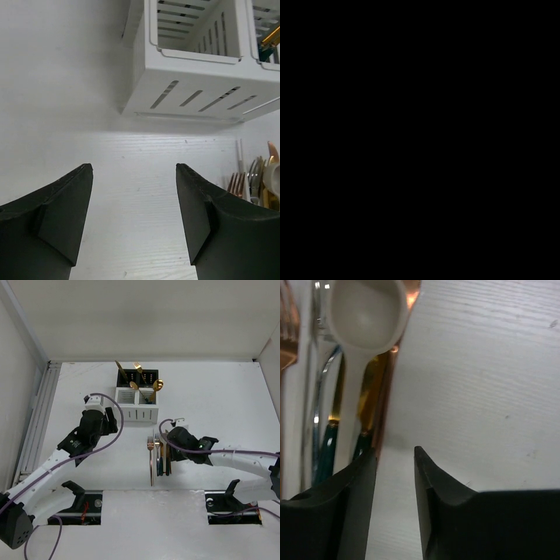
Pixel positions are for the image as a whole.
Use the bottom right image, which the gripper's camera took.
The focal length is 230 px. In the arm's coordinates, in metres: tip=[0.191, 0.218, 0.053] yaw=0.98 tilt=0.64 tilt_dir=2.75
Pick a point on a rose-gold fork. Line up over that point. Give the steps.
Rose-gold fork: at (283, 356)
Where the gripper would land: (402, 437)
Offset right in the image: about -0.086 m
Offset up in the image: about 0.062 m
Image right, in the arm's axes = (cos(yaw), sin(yaw)) = (cos(0.98), sin(0.98)) = (0.557, 0.830)
Image up, in the arm's axes = (-sin(yaw), cos(yaw)) = (-0.830, 0.557)
Move = offset right * image right + offset up * image up = -0.086 * (0.557, 0.830) + 0.062 * (-0.830, 0.557) = (-0.099, -0.037) m
New position = tip + move = (0.191, 0.218) + (-0.099, -0.037) = (0.092, 0.181) m
Distance to move = sqrt((-0.099)^2 + (-0.037)^2) = 0.106 m
Lined up before the move (within 0.02 m)? 0.106 >= 0.02, so no
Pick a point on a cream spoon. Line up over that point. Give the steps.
Cream spoon: at (367, 315)
Where the gripper would land: (402, 437)
Offset right in the image: about -0.015 m
Offset up in the image: about 0.084 m
Image right, in the arm's axes = (cos(yaw), sin(yaw)) = (cos(0.98), sin(0.98)) = (0.557, 0.830)
Image up, in the arm's axes = (-sin(yaw), cos(yaw)) = (-0.830, 0.557)
Move = offset right * image right + offset up * image up = -0.015 * (0.557, 0.830) + 0.084 * (-0.830, 0.557) = (-0.078, 0.034) m
New position = tip + move = (0.191, 0.218) + (-0.078, 0.034) = (0.113, 0.252) m
Distance to move = sqrt((-0.078)^2 + 0.034^2) = 0.085 m
Lined up before the move (within 0.02 m)? 0.085 >= 0.02, so no
